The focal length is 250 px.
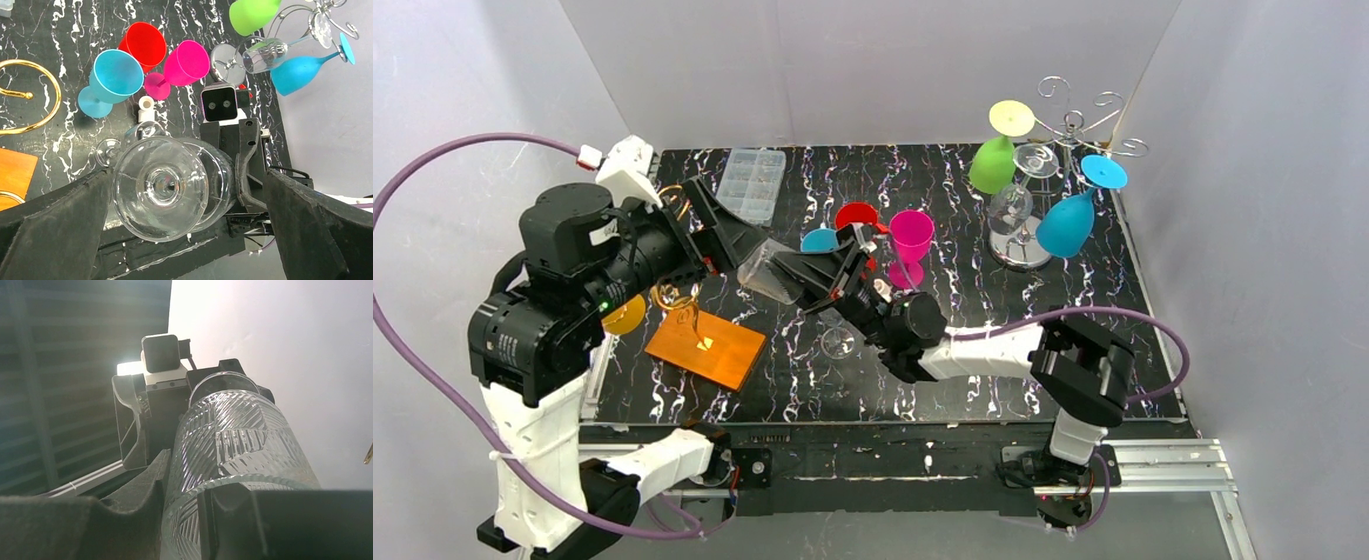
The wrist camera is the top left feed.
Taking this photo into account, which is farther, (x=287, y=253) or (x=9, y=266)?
(x=287, y=253)

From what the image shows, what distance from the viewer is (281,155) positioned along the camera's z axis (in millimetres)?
888

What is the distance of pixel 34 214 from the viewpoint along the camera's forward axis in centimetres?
7.9

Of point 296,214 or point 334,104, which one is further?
point 334,104

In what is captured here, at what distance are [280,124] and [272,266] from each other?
476mm

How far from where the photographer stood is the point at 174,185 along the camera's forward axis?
15.0cm

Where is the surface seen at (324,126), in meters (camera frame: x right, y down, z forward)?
(0.460, -0.046, 0.827)

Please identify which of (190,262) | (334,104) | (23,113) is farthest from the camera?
(334,104)

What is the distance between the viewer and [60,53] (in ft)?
1.770

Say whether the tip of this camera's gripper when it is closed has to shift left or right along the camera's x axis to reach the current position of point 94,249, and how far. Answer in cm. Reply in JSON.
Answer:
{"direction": "left", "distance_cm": 4.5}

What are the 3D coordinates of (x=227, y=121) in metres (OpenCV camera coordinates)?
(0.051, -0.023, 0.310)

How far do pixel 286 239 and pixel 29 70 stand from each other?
0.558m

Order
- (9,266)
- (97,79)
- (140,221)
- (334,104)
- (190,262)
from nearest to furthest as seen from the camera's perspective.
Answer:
(9,266) < (140,221) < (97,79) < (190,262) < (334,104)

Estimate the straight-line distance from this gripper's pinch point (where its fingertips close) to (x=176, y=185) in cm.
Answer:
1.0

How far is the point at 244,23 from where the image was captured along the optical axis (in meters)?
0.576

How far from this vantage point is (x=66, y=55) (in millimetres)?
545

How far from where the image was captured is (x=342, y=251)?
7.1cm

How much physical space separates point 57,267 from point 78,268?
18 mm

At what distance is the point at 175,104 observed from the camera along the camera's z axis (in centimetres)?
67.7

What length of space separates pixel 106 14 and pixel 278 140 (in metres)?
0.667

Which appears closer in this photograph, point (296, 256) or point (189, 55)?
point (296, 256)

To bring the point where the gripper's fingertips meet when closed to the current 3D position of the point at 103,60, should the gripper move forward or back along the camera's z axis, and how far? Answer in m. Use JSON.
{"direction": "forward", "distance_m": 0.286}

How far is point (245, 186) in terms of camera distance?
19.6 cm

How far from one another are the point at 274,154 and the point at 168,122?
0.421 meters

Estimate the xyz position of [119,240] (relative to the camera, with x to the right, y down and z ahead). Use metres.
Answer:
(-0.144, 0.216, 0.544)

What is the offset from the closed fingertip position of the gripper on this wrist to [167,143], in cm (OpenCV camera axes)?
(-1.2, -1.7, 0.3)

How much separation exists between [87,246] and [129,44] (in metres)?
0.465
